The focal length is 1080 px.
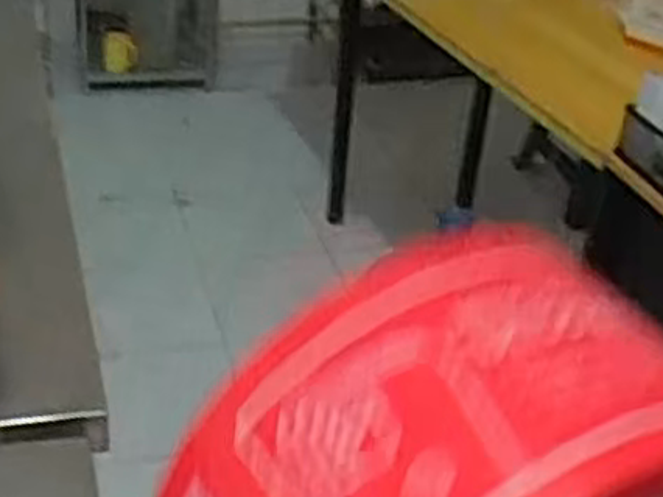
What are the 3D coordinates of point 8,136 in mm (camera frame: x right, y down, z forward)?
(-357, -124, 1162)

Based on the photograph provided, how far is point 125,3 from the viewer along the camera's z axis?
268.9cm

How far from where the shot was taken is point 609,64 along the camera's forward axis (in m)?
1.617

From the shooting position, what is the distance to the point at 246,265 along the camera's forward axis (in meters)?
2.190

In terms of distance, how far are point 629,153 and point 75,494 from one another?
30.79 inches

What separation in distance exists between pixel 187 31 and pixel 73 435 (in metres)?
2.099

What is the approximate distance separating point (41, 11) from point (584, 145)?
1.613m

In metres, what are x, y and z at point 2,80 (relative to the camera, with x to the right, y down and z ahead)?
(-0.367, -0.188, 1.169)

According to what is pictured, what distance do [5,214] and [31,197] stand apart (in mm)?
39

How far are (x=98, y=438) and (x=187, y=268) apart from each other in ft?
4.552

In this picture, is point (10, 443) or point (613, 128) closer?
point (10, 443)

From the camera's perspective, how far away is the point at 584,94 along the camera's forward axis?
158.3 centimetres

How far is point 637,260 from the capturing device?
120.7 centimetres

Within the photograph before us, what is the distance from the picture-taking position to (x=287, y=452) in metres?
0.156

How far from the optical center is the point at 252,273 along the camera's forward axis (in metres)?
2.193

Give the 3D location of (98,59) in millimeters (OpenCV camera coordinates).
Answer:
(-600, -488, 2735)

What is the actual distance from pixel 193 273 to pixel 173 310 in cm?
10.9

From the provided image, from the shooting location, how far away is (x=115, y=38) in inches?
106.94

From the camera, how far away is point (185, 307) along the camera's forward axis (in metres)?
2.061
